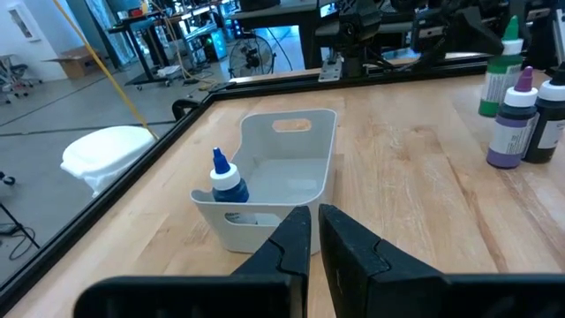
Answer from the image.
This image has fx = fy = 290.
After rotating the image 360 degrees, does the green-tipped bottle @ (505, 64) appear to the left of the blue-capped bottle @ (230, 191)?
no

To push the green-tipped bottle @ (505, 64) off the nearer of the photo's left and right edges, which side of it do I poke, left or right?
left

